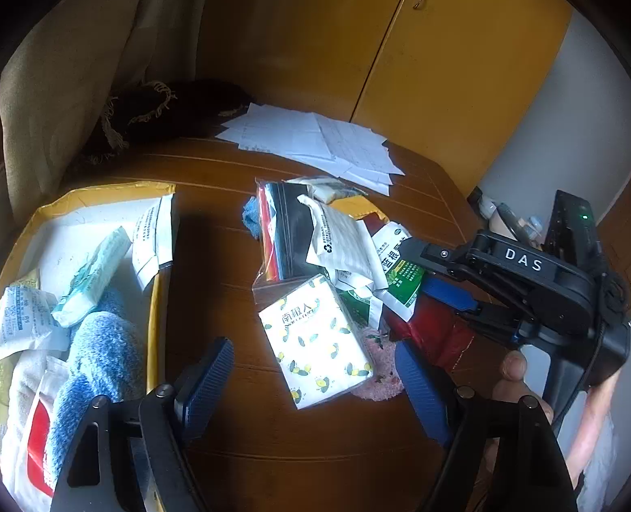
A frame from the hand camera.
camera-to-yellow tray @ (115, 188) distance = 16.4 centimetres
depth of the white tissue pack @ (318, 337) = 14.4 centimetres
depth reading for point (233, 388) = 14.3 centimetres
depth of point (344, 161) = 39.4 centimetres
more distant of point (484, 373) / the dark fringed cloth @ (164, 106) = The dark fringed cloth @ (164, 106)
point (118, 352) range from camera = 8.3 centimetres
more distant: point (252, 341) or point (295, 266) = Point (295, 266)
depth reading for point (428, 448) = 14.4 centimetres
